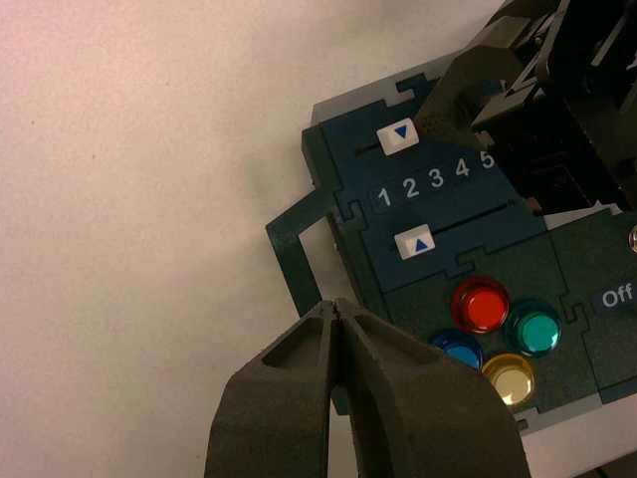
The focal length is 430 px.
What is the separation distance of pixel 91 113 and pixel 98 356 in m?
0.18

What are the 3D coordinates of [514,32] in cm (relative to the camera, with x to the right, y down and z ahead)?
(6.9, -7.3, 15.3)

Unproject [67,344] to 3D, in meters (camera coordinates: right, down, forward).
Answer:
(-0.190, 0.080, 0.318)

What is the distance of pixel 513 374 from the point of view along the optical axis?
241 mm

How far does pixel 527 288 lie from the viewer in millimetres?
244

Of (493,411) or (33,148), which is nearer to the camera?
(493,411)

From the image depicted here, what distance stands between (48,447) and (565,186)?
387 mm

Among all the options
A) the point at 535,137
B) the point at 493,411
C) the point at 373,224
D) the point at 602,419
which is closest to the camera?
the point at 493,411

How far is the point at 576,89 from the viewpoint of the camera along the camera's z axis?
101 millimetres

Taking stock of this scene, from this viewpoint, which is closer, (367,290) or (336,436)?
(367,290)

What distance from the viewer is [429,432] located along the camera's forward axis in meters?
0.07

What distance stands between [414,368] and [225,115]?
26.8 centimetres

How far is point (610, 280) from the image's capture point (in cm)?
24.7

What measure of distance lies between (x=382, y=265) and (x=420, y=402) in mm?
165

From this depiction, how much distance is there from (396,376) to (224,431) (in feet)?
0.11

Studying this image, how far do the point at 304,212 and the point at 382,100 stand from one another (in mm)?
73

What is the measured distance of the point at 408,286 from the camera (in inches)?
9.46

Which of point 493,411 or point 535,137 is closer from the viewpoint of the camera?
point 493,411

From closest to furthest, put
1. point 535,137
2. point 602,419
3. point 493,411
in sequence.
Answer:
point 493,411
point 535,137
point 602,419

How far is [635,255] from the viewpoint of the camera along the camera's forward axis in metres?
0.25

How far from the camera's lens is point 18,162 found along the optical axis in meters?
0.31

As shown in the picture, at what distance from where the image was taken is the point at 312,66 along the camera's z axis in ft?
1.02

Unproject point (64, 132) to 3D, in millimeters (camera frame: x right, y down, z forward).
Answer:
(-185, -77, 306)
